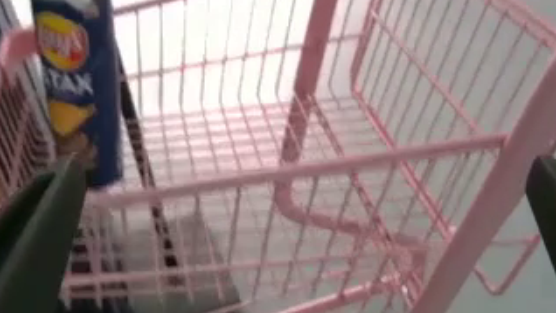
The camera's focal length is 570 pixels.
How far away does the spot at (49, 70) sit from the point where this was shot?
0.487 m
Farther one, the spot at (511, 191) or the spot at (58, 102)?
the spot at (58, 102)
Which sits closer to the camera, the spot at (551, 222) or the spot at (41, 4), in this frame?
the spot at (551, 222)
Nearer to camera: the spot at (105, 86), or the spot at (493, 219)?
the spot at (493, 219)
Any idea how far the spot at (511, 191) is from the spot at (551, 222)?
0.291 m
